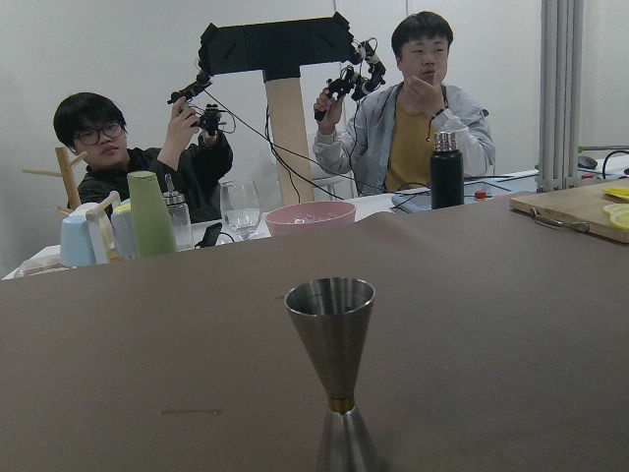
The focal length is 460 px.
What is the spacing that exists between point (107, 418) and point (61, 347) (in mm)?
167

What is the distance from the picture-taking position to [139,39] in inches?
93.37

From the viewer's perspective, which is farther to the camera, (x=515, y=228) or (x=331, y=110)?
(x=331, y=110)

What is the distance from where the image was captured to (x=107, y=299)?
23.51 inches

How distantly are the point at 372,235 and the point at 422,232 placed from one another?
0.251 ft

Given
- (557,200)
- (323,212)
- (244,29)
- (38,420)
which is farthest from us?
(244,29)

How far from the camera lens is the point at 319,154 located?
5.470 feet

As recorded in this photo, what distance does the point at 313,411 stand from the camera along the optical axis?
0.329 m

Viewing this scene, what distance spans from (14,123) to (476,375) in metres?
2.684

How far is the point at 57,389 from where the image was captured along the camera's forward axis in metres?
0.398

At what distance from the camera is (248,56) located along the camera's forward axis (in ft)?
4.182

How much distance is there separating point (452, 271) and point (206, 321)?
0.958 ft

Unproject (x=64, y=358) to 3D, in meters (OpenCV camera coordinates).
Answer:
(-0.249, 0.119, 0.452)

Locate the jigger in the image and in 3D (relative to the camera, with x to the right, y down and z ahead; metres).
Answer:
[335,365], at (0.010, 0.064, 0.231)

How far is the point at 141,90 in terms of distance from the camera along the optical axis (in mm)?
2435

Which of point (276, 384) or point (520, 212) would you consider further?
point (520, 212)

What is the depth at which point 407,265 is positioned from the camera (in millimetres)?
586

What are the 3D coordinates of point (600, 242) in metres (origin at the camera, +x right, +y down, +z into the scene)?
(0.366, 0.005, 0.585)
